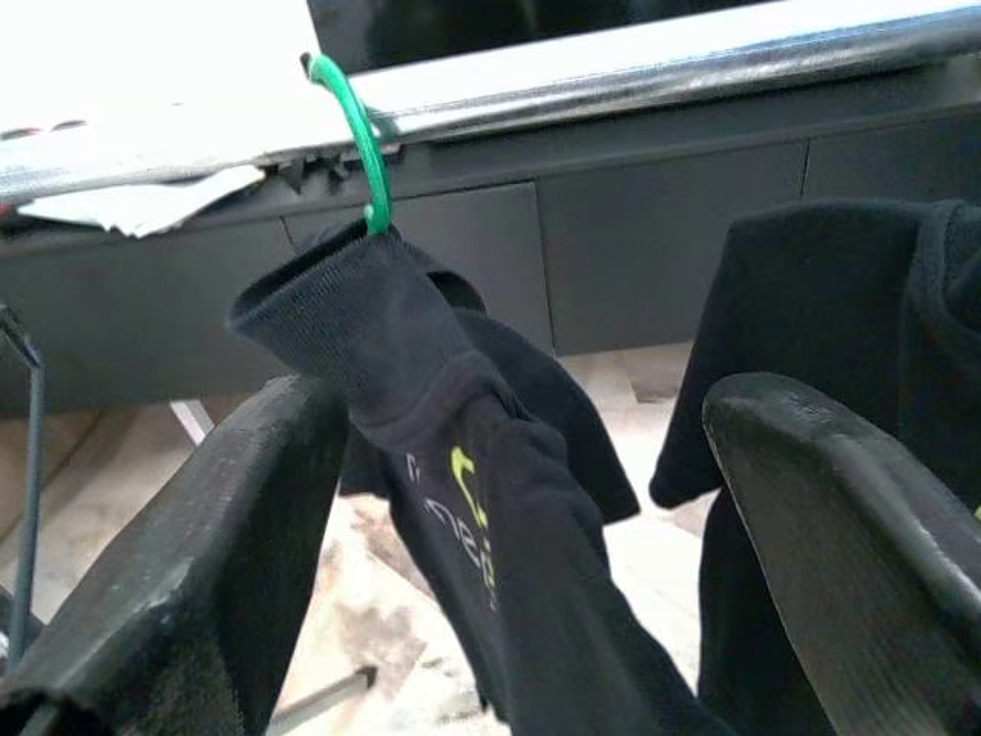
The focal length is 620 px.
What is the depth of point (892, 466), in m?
0.067
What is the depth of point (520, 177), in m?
0.838
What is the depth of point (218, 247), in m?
0.923
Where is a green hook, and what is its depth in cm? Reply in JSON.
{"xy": [360, 146], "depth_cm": 18.0}
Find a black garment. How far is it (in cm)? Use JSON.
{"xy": [459, 446], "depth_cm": 19.5}
